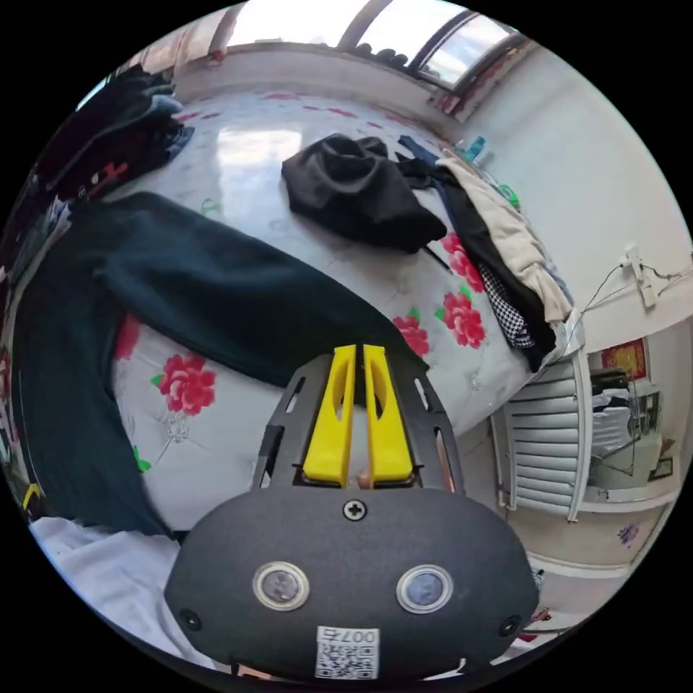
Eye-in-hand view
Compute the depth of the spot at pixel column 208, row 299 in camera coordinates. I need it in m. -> 0.283 m
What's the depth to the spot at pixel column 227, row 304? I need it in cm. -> 29.1 cm
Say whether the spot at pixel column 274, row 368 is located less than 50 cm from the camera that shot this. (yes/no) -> yes
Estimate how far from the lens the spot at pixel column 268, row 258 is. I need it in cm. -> 33.4 cm
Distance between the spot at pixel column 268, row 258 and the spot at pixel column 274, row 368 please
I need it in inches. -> 7.9 in
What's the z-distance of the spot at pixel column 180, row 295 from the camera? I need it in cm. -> 27.0 cm
